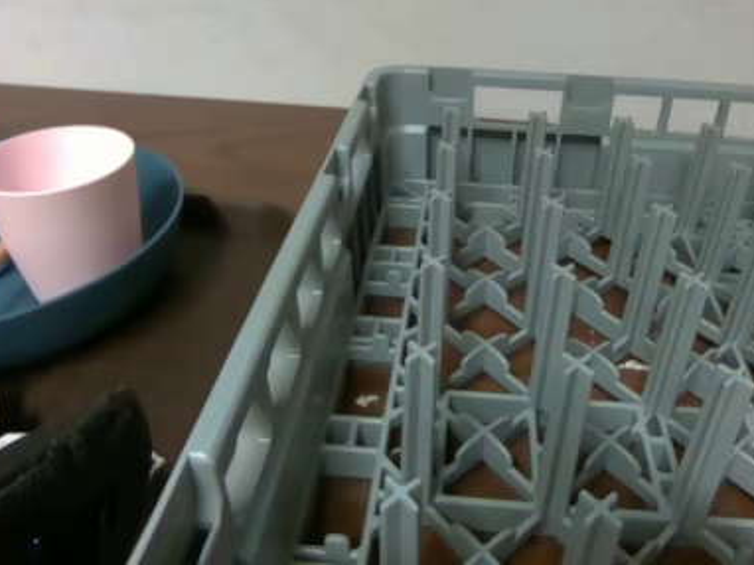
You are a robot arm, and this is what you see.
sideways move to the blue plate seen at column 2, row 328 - left: 0.198 metres
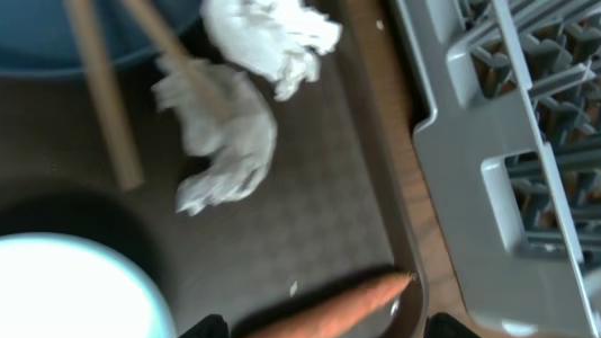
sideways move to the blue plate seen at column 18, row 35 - left: 0.169 metres
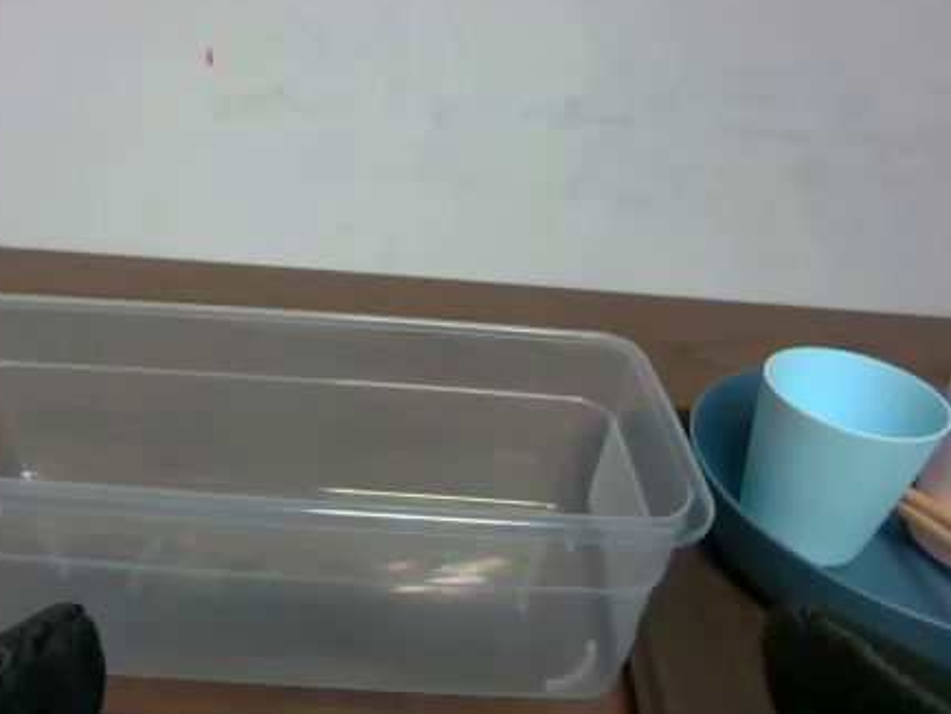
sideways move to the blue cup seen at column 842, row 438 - right: 0.166 metres
